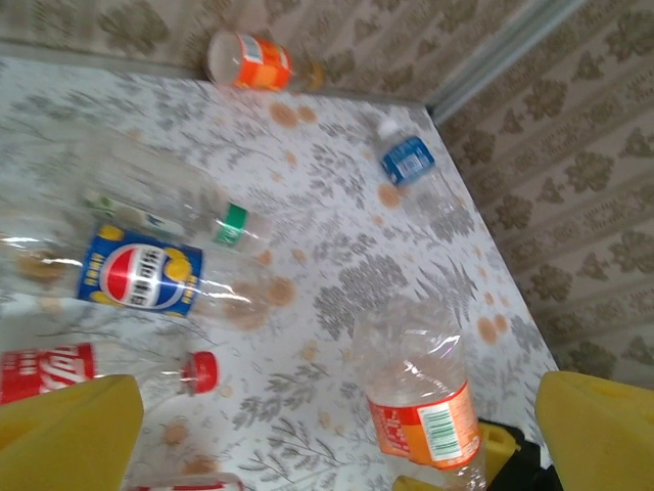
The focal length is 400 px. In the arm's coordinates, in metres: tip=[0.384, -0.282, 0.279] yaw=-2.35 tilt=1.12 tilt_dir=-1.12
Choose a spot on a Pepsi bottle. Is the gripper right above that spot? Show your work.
Pepsi bottle: at (57, 253)
Going straight down, the gripper lands at: (131, 461)
Offset right in the image ≈ -0.088 m
Offset up in the image ≈ 0.136 m
Image right, in the arm's axes = (cos(yaw), sin(yaw)) = (cos(-2.35), sin(-2.35)) = (-0.703, -0.711)
Image up, in the arm's axes = (-sin(yaw), cos(yaw)) = (0.711, -0.703)
Move = offset right × image right + offset up × image up = -0.088 × (-0.703, -0.711) + 0.136 × (0.711, -0.703) = (0.159, -0.033) m
Target = tip + move = (0.384, -0.282) + (0.159, -0.033) = (0.543, -0.315) m
Distance to move = √(0.159² + (-0.033)²) = 0.162 m
Lined up (within 0.02 m)? 0.162 ≥ 0.02, so no
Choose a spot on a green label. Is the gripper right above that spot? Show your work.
Green label: at (232, 225)
Going straight down, the gripper lands at: (131, 461)
Offset right in the image ≈ 0.031 m
Offset up in the image ≈ 0.181 m
Image right, in the arm's axes = (cos(yaw), sin(yaw)) = (cos(-2.35), sin(-2.35)) = (-0.703, -0.711)
Image up, in the arm's axes = (-sin(yaw), cos(yaw)) = (0.711, -0.703)
Move = offset right × image right + offset up × image up = 0.031 × (-0.703, -0.711) + 0.181 × (0.711, -0.703) = (0.107, -0.149) m
Target = tip + move = (0.384, -0.282) + (0.107, -0.149) = (0.491, -0.431) m
Distance to move = √(0.107² + (-0.149)²) = 0.183 m
Lined up (within 0.02 m)? 0.183 ≥ 0.02, so no
